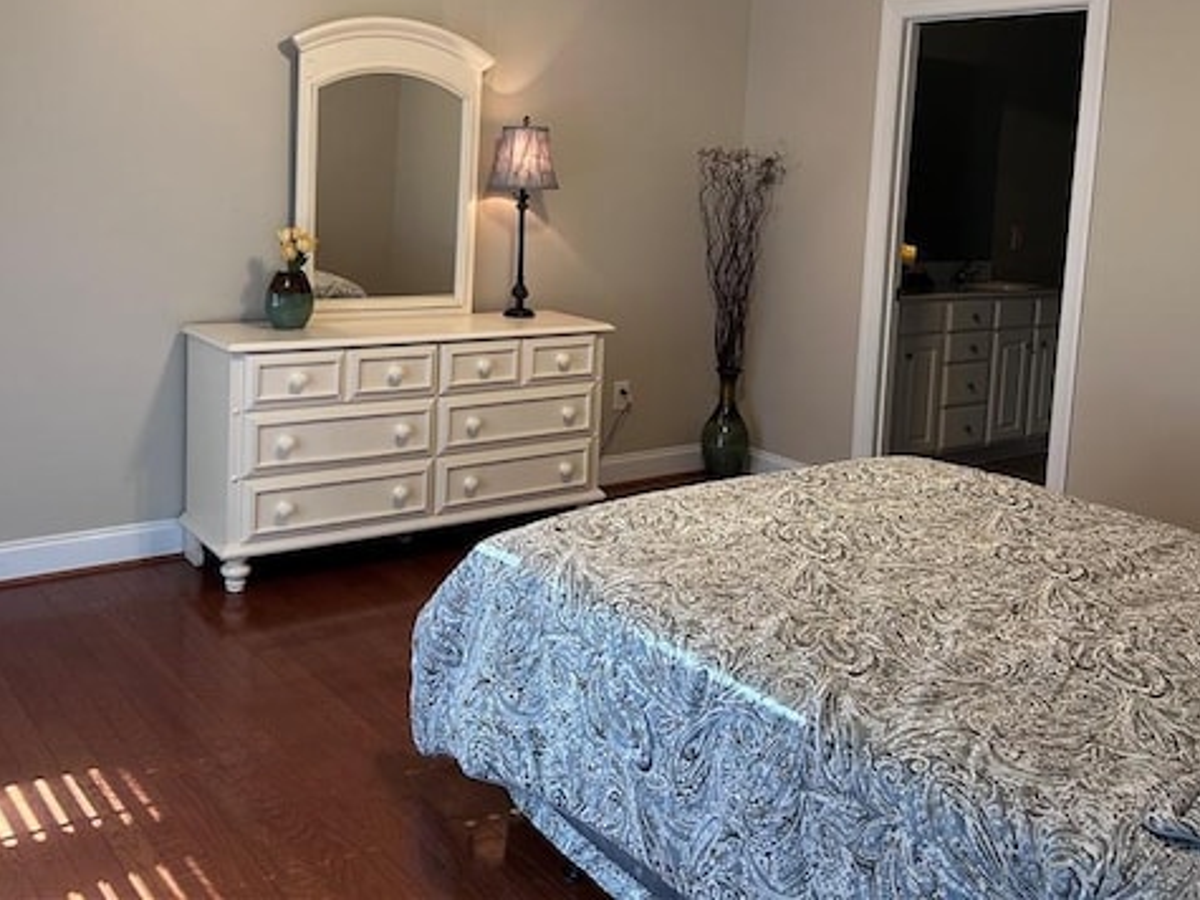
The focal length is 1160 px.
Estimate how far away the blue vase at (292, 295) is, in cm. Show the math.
Edges: (289, 268), (289, 330)
Real span ≈ 20.1 cm
Span in the image = 330 − 268 = 62 px
Depth = focal length × real span ÷ span in the image = 1160 × 20.1 ÷ 62 = 376.1 cm
